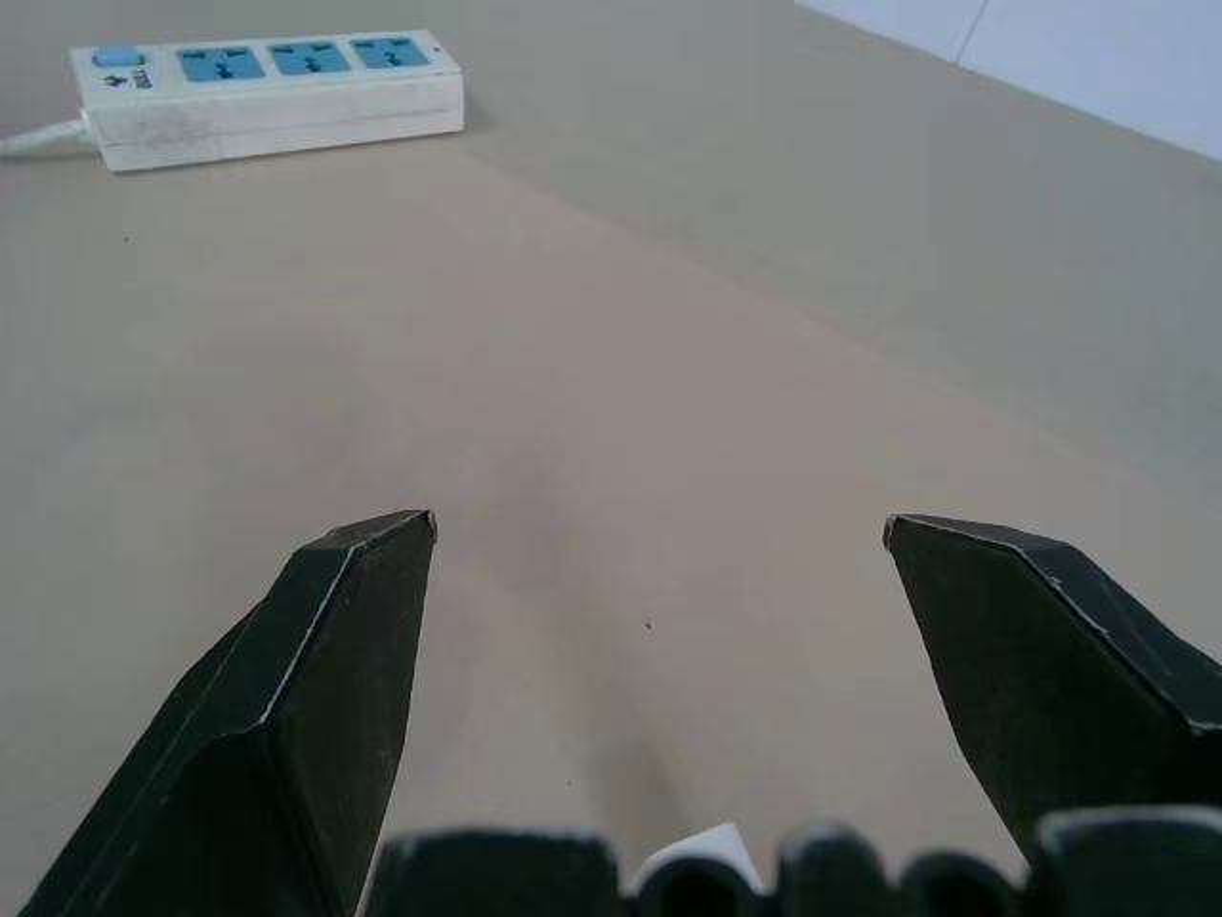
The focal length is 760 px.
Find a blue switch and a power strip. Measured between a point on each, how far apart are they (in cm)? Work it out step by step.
Blue switch: pixel (117, 56), depth ≈ 34.1 cm
Power strip: pixel (205, 100), depth ≈ 33.9 cm
Difference in the image plane ≈ 4.6 cm
Depth difference = 34.1 − 33.9 = 0.2 cm
Distance = √(difference in the image plane² + depth difference²) = √(4.6² + 0.2²) = 4.6 cm
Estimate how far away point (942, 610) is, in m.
0.089
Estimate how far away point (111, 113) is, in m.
0.325
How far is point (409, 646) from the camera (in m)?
0.092
